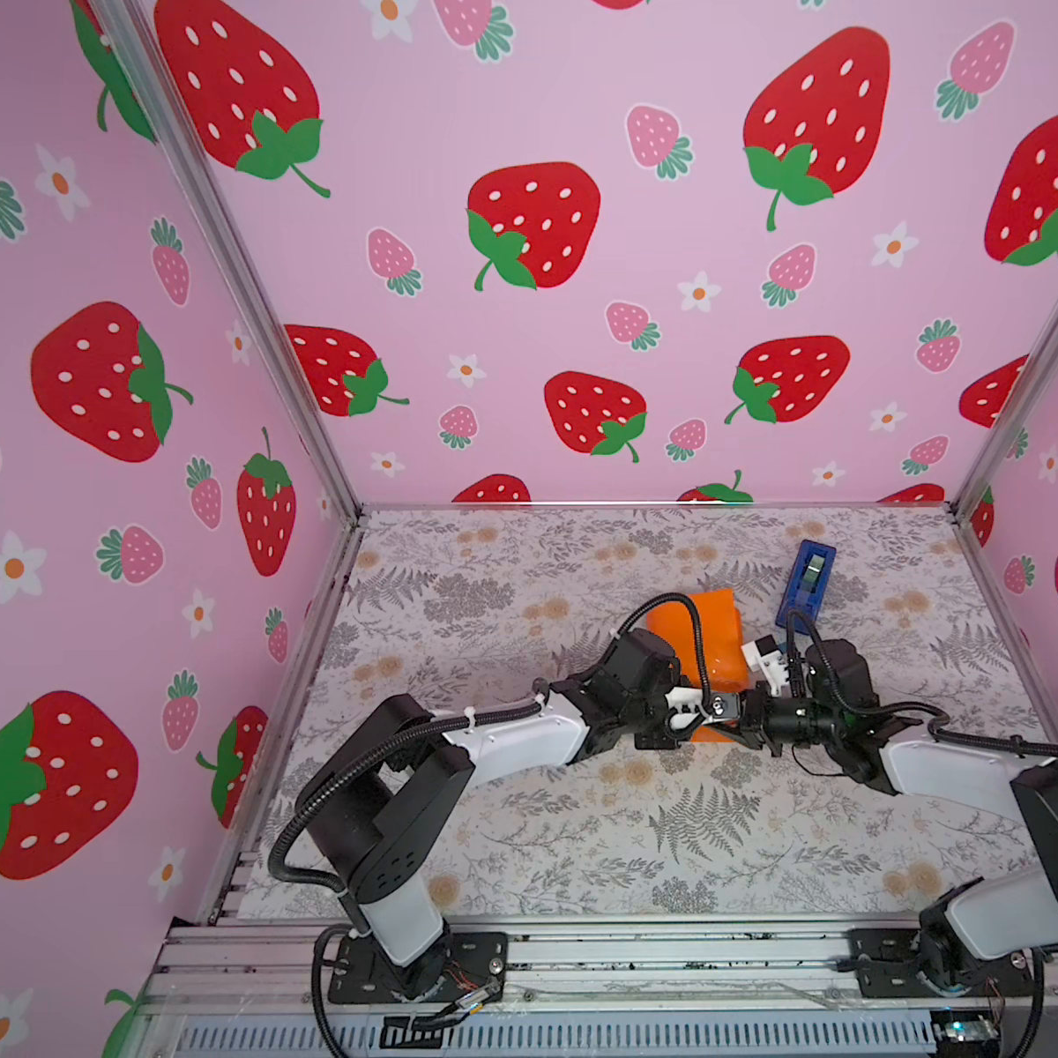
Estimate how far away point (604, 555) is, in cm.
117.1
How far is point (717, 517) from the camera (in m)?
1.233
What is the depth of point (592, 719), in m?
0.650
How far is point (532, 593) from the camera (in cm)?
111.6
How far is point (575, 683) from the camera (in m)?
0.701
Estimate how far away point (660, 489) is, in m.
1.256
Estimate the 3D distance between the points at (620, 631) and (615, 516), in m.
0.540
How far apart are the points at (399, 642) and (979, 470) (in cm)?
108.4
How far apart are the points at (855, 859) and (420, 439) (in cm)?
95.8
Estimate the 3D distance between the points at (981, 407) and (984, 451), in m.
0.087
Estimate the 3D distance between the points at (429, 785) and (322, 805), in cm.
7.7
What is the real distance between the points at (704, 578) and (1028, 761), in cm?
66.3
